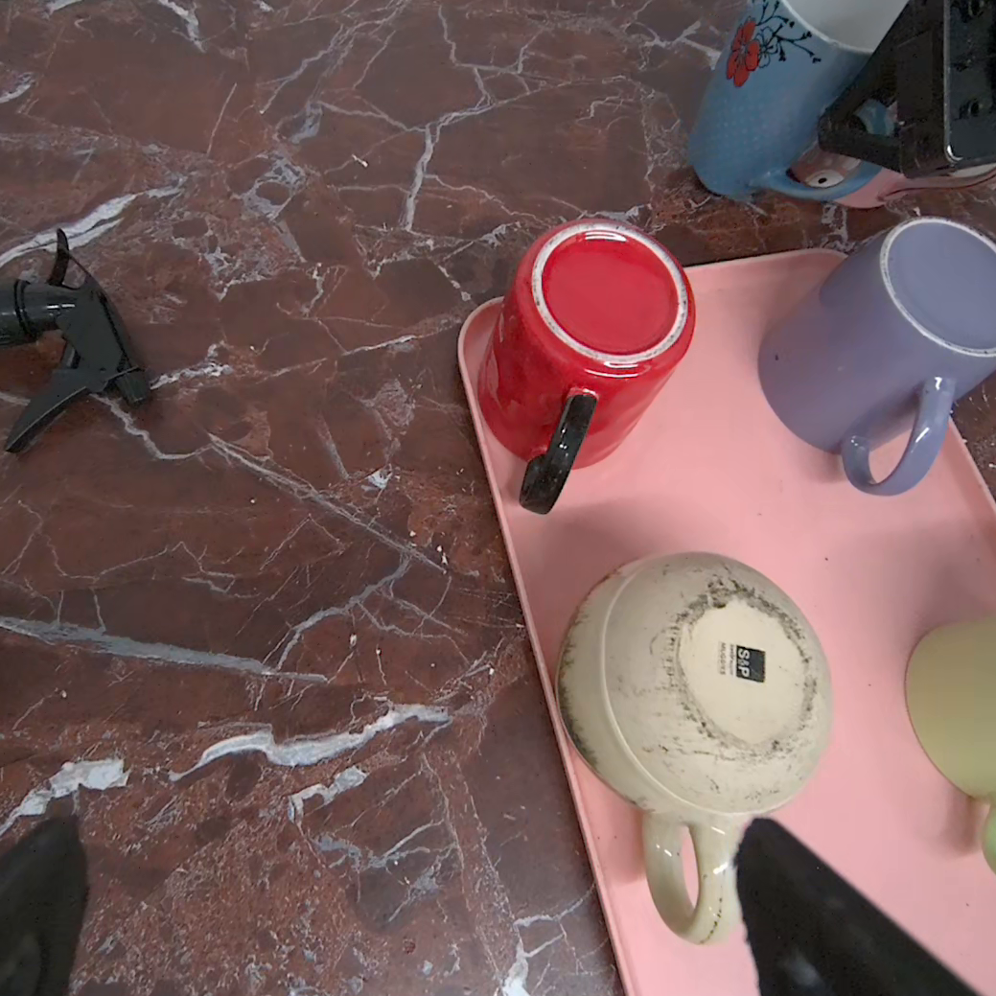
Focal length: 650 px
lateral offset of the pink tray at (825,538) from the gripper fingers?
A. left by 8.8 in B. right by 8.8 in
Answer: B
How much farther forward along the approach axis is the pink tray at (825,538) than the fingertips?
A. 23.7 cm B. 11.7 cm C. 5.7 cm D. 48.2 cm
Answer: A
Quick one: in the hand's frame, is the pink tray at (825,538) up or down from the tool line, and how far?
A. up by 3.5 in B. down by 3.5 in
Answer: B
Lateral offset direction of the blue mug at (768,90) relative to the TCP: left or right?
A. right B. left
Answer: A
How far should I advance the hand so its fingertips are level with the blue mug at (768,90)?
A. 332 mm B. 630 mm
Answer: A
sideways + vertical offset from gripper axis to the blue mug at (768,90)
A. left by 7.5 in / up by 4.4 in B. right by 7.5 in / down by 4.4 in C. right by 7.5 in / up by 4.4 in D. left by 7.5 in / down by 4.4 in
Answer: C
